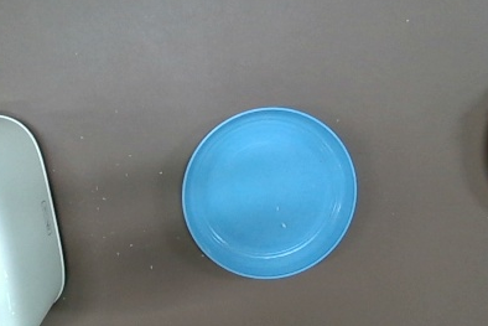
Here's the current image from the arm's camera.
If you had to point to where the white toaster is, would you point right or left of centre?
left

Suppose the arm on whichever side of the frame is closer handles the white toaster. Is that the right-side arm?
no

